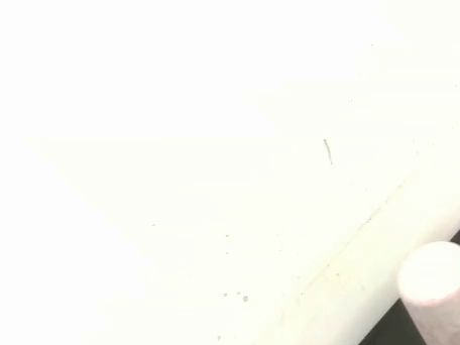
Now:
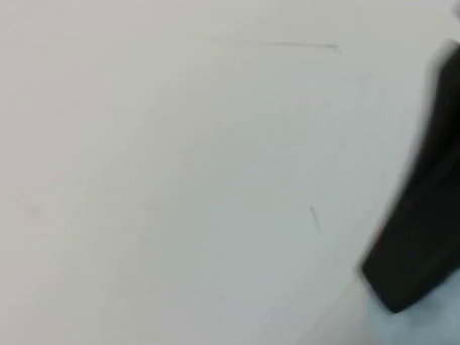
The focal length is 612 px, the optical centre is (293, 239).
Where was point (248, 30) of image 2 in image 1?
out of view
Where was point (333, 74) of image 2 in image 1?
out of view
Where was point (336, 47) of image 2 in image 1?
out of view
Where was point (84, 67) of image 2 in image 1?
out of view
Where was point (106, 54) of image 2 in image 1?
out of view
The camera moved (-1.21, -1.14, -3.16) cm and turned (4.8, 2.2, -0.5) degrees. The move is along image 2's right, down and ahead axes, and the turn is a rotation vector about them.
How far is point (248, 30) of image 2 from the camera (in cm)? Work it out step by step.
Same point in image 1: out of view, so can't triangulate
Estimated depth ≈ 50.7 cm
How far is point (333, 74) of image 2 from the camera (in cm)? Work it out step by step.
Same point in image 1: out of view, so can't triangulate
Estimated depth ≈ 56.5 cm
